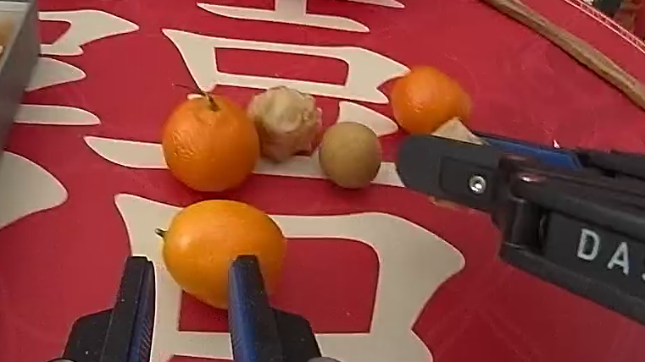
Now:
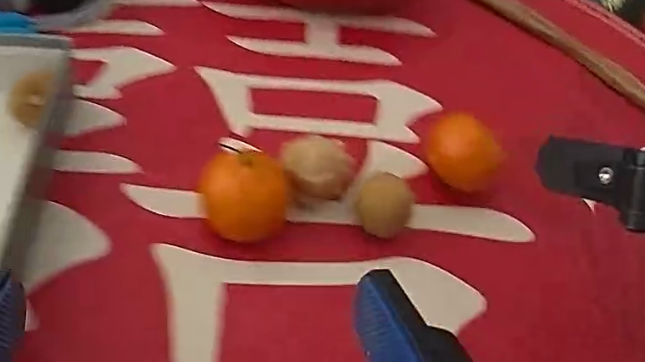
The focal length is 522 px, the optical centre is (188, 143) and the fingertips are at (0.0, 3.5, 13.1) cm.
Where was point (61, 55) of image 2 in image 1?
[24, 9]
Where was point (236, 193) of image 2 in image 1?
[199, 137]
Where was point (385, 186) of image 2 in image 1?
[356, 139]
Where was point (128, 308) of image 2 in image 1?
[85, 258]
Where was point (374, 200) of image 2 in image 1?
[344, 154]
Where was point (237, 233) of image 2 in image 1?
[201, 182]
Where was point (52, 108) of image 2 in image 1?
[11, 58]
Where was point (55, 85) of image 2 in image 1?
[16, 34]
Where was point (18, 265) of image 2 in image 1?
out of view
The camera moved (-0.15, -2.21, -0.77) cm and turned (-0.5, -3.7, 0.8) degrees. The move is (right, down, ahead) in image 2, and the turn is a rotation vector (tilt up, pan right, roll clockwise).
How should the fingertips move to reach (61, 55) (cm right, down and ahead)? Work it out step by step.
Same point in image 1: (24, 9)
Lens distortion: too large to triangulate
Estimated depth ≈ 22.8 cm
Right of the camera ≈ -5.7 cm
Down from the camera ≈ -4.0 cm
Offset = (right, down, depth) - fingertips = (-5.7, -4.0, 22.8) - (0.0, 3.5, 13.1) = (-5.7, -7.5, 9.7) cm
If I closed now, would that point be between the fingertips? no
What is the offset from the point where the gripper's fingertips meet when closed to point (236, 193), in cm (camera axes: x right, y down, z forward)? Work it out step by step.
Same point in image 1: (199, 137)
Lens distortion: small
Corrected for the turn = (199, 137) rotated by (0.5, 3.7, -0.8) degrees = (233, 132)
Disparity in y = 132 - 193 = -61 px
Pixels from centre = 132 - 143 = -11 px
Depth = (focal length · move down - pixels from centre · move ahead) / disparity = (522 · (-2.21) - (-11) · (-0.77)) / (-61) = (-1153.62 - 8.47) / (-61) = -1162.09 / (-61) = 19.1 cm
Right of the camera = (x - centre x) · depth / focal length = (236 - 188) · 19.1 / 522 = 1.8 cm
Down from the camera = (y - centre y) · depth / focal length = (193 - 143) · 19.1 / 522 = 1.8 cm
Offset = (right, down, depth) - fingertips = (1.8, 1.8, 19.1) - (0.0, 3.5, 13.1) = (1.8, -1.7, 6.0) cm
If I closed now, would that point be between the fingertips? no
